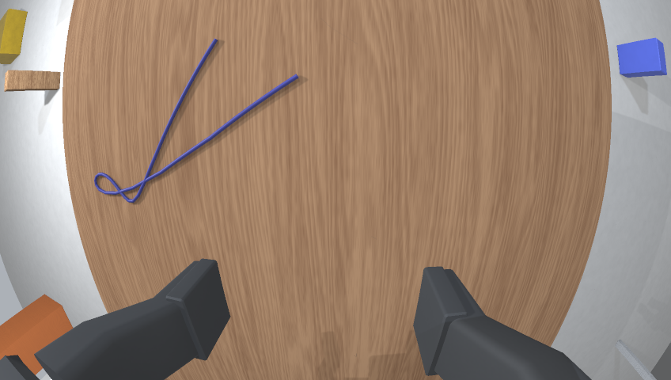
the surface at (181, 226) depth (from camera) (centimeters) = 22
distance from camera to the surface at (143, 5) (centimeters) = 17
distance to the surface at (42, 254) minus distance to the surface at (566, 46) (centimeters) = 107
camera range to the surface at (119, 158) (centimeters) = 21
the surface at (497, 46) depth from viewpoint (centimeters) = 17
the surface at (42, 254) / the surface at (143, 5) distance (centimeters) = 256
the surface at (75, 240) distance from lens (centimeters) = 111
